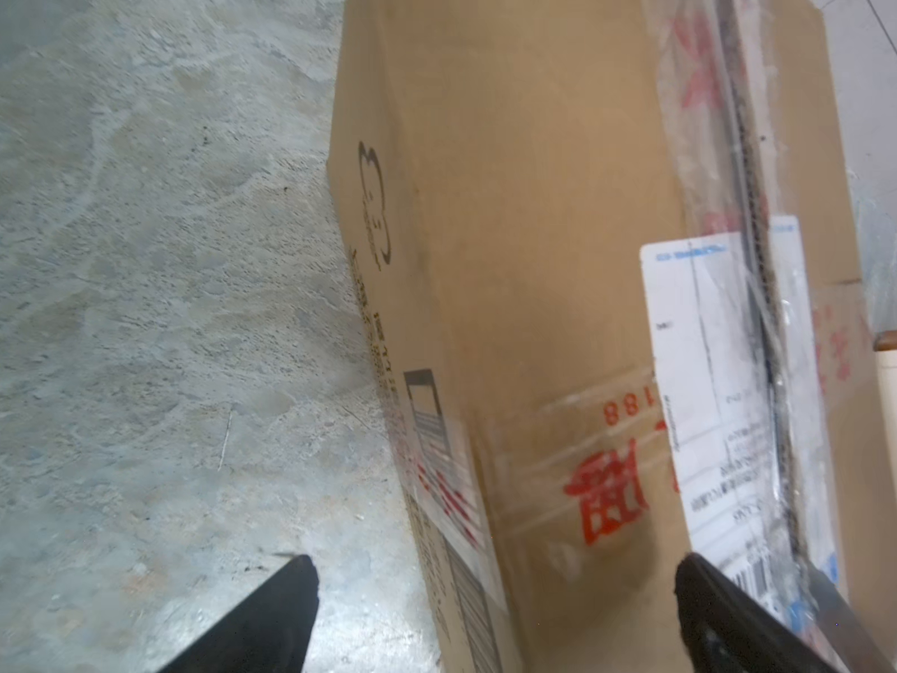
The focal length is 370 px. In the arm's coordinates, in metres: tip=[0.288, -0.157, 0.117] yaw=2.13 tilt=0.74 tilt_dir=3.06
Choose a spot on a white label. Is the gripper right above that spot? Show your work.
White label: at (727, 373)
Spot straight below the gripper: (384, 488)
Error right in the picture ≈ 0.069 m
Error up in the picture ≈ 0.049 m
Picture right, in the arm's axes = (cos(yaw), sin(yaw)) = (cos(2.13), sin(2.13)) = (-0.531, 0.848)
Picture up, in the arm's axes = (-sin(yaw), cos(yaw)) = (-0.848, -0.531)
Move = error right × picture right + error up × picture up = 0.069 × (-0.531, 0.848) + 0.049 × (-0.848, -0.531) = (-0.078, 0.032) m
Target = tip + move = (0.288, -0.157) + (-0.078, 0.032) = (0.210, -0.125) m
Distance to move = √((-0.078)² + 0.032²) = 0.084 m
Lined up (within 0.02 m)? 0.084 ≥ 0.02, so no
